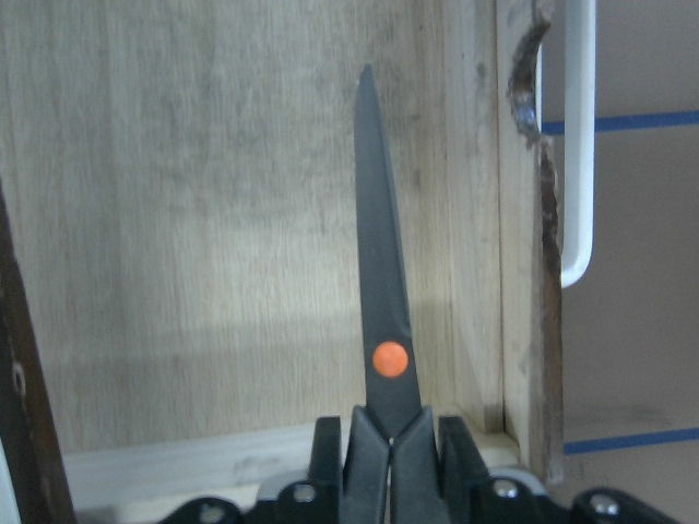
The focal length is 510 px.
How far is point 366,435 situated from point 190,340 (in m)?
0.13

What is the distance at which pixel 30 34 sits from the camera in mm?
216

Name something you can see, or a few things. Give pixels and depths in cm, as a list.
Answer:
- blade [382,284]: 14.3 cm
- pale plywood floor [197,218]: 23.6 cm

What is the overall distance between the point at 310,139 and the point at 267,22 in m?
0.06

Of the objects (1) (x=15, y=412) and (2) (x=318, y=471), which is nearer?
(2) (x=318, y=471)

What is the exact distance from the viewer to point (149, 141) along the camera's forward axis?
0.750 ft

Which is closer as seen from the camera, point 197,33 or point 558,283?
point 558,283

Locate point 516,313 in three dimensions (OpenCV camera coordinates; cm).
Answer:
(7.1, 2.1, 21.8)

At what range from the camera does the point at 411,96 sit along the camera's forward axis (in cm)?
24.9

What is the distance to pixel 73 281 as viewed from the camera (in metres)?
0.23

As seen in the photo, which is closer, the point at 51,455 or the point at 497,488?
the point at 497,488

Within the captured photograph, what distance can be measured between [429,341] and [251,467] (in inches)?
4.23

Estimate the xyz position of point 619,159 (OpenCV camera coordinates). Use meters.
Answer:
(0.195, -0.076, 0.367)

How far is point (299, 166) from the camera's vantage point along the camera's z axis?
0.793 feet

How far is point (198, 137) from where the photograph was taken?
23.2 cm

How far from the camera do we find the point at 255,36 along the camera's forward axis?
0.23 meters

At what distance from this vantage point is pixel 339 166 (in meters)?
0.25

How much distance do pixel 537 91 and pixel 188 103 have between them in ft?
0.50
